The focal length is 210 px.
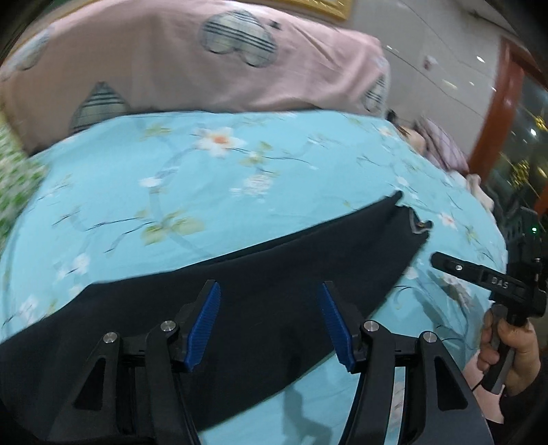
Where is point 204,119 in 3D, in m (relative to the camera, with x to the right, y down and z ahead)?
(-0.170, -0.286, 0.480)

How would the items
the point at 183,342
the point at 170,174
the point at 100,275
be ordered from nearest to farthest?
the point at 183,342 < the point at 100,275 < the point at 170,174

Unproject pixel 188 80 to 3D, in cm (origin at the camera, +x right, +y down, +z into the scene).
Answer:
(-21.3, -39.0, 42.2)

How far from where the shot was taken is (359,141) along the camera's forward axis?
535mm

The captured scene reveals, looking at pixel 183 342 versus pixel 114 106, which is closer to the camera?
pixel 183 342

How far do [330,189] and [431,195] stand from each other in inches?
11.82

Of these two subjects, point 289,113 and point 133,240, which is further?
point 289,113

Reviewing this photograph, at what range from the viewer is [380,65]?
0.647 m

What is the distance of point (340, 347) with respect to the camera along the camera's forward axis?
2.79 inches

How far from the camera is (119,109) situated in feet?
1.251

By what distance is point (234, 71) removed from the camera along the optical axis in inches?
18.37

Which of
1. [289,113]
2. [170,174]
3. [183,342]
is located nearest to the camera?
[183,342]

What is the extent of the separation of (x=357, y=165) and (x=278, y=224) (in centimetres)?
26.3

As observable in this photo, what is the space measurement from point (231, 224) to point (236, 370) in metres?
0.199

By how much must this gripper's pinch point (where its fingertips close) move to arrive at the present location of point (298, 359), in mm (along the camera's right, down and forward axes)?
(27, 84, 37)

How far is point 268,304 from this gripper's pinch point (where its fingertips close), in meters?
0.077

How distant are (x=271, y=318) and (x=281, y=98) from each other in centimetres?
63.0

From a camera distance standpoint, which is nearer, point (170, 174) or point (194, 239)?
point (194, 239)

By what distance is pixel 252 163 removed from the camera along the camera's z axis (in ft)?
1.291

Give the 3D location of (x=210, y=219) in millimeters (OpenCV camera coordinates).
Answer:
(-85, -15, 298)

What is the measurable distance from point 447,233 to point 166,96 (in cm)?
74.2

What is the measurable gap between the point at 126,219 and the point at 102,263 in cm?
7.8

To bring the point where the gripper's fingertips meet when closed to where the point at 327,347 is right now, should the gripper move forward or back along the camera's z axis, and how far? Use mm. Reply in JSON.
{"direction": "forward", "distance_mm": 49}

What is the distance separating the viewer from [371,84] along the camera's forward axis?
2.235 feet

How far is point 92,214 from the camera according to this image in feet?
0.819

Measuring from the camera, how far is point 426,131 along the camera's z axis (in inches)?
49.30

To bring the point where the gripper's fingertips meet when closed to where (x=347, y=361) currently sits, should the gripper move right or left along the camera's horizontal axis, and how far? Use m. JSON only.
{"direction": "right", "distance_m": 0.028}
